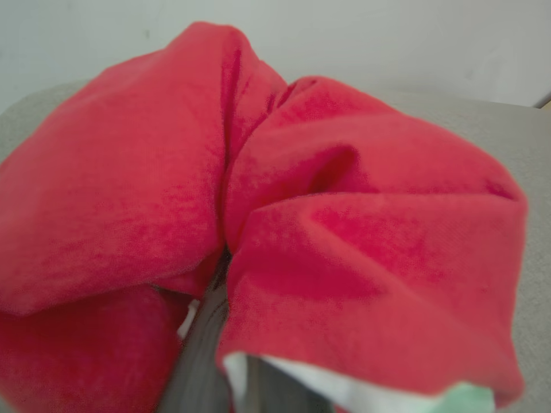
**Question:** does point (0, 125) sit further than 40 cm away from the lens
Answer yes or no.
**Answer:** No

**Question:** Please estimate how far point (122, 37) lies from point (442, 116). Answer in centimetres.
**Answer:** 37.8

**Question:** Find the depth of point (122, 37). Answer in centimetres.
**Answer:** 35.4

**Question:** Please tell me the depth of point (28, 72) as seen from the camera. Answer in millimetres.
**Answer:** 342

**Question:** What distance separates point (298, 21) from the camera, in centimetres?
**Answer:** 41.9

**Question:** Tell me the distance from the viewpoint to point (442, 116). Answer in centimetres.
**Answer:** 24.0

